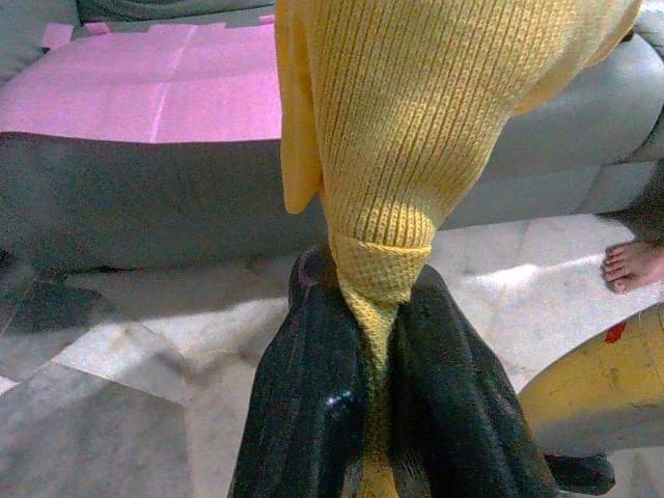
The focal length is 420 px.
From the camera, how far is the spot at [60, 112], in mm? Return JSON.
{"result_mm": 617}
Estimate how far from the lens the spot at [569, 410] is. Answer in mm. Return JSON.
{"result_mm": 343}
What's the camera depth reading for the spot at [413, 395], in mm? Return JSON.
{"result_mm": 61}
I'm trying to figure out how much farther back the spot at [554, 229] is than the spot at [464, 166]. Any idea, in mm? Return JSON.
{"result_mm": 932}
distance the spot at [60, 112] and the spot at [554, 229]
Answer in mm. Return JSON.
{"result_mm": 1019}
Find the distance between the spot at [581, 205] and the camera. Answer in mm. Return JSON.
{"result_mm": 952}
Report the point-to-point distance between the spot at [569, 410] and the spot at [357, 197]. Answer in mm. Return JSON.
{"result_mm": 366}
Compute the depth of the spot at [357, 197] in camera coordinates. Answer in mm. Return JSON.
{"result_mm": 64}
